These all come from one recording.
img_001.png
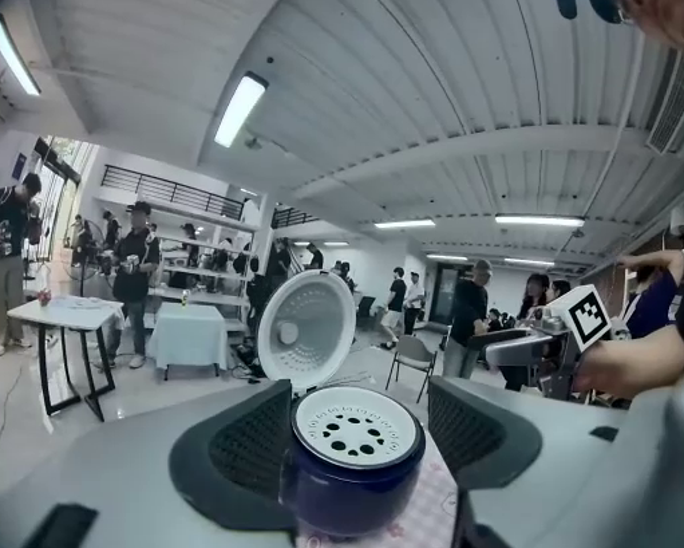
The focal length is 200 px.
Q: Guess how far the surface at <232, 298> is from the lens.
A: approx. 3.25 meters
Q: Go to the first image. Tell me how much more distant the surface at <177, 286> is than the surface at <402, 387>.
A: approx. 0.43 meters
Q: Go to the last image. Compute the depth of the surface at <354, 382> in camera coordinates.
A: approx. 2.41 meters
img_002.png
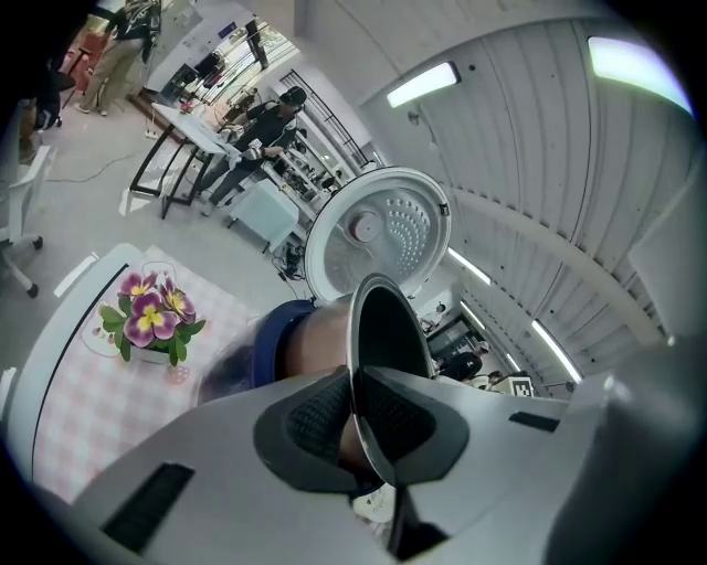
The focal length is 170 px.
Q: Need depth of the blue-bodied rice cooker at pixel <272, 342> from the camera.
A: approx. 0.15 meters
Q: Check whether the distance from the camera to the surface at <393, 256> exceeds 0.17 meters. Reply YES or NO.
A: YES
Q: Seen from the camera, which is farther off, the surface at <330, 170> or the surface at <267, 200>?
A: the surface at <330, 170>
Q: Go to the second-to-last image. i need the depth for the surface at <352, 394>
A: approx. 0.42 meters
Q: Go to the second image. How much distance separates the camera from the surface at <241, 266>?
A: approx. 1.54 meters
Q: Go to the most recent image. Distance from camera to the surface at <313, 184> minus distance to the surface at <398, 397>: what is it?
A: approx. 2.64 meters
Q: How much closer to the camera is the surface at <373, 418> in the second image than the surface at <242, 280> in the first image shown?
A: 3.20 meters
